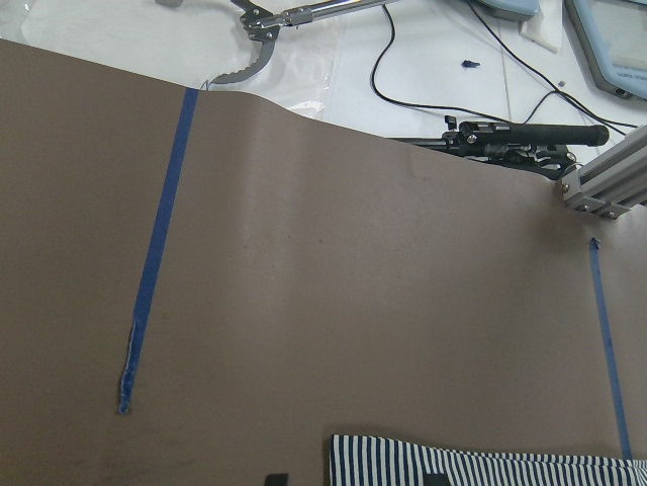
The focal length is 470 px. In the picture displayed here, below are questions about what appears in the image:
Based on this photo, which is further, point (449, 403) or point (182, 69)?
point (182, 69)

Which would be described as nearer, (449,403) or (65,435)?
(65,435)

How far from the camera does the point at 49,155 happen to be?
336 mm

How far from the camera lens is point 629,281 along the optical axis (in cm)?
46.5

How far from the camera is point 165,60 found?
51.7 centimetres

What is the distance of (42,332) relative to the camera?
11.56 inches

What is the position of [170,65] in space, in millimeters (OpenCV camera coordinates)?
(-169, -198, 517)

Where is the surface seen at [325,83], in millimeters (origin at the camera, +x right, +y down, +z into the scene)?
(1, -200, 579)

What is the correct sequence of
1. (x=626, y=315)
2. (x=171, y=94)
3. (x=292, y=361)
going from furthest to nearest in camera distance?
(x=626, y=315)
(x=171, y=94)
(x=292, y=361)

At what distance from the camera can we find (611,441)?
0.390m

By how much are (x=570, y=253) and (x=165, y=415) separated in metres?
0.386

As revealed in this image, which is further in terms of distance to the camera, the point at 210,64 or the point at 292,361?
the point at 210,64

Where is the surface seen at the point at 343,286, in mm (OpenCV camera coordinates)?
(15, 32, 369)

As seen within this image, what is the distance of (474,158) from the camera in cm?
58.1

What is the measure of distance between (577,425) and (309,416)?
23.0 cm

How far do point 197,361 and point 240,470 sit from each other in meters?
0.074

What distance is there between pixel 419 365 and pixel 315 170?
179mm

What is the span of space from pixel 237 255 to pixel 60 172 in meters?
0.137

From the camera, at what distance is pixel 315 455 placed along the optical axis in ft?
1.037

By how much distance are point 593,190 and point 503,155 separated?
0.492ft

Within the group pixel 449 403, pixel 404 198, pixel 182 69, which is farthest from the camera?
pixel 182 69

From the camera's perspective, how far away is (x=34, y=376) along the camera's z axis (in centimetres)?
28.4

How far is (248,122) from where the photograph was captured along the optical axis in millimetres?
396
